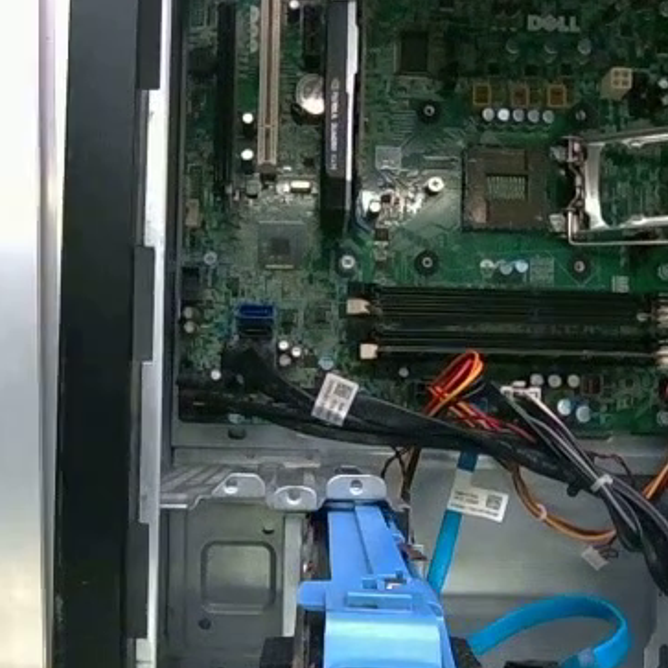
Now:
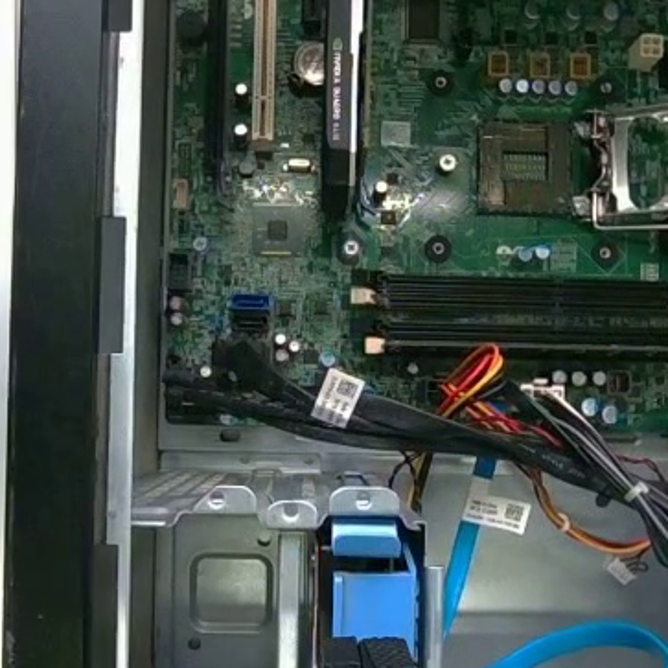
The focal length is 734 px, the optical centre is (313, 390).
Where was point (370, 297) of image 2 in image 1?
[365, 307]
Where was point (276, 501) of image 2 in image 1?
[281, 487]
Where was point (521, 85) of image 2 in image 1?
[503, 114]
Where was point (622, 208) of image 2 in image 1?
[595, 226]
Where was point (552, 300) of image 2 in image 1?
[530, 310]
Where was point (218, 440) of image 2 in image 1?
[226, 437]
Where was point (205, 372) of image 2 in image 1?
[215, 375]
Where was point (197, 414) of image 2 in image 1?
[208, 414]
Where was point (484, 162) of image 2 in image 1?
[469, 184]
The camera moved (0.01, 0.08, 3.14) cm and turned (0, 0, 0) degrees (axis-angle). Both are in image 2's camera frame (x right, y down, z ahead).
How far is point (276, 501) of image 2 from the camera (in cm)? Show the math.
In image 1: (281, 487)
Lens distortion: small
Without the rotation = (281, 487) rotated by (0, 0, 0) degrees = (281, 487)
Shift in y = 487 - 501 = -14 px
Pixels from centre = 487 - 390 = 97 px
Depth = (focal length · move down - pixels from centre · move ahead) / shift = (734 · 0.08 - 97 · 3.14) / (-14) = (58.72 - 304.58) / (-14) = -245.86 / (-14) = 17.6 cm
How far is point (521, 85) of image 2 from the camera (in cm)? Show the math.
In image 1: (503, 114)
Lens distortion: small
Without the rotation = (503, 114) rotated by (0, 0, 0) degrees = (503, 114)
Shift in y = 114 - 85 = 29 px
Pixels from centre = 114 - 390 = -276 px
Depth = (focal length · move down - pixels from centre · move ahead) / shift = (734 · 0.08 - (-276) · 3.14) / 29 = (58.72 - (-866.64)) / 29 = 925.36 / 29 = 31.9 cm
